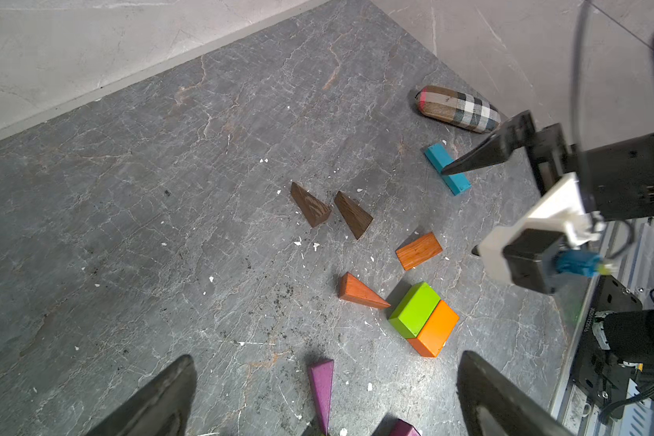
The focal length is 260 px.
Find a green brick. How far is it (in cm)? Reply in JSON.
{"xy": [413, 312], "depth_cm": 31.8}
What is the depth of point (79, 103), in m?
0.357
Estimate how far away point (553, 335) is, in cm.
38.2
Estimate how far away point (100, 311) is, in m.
0.275
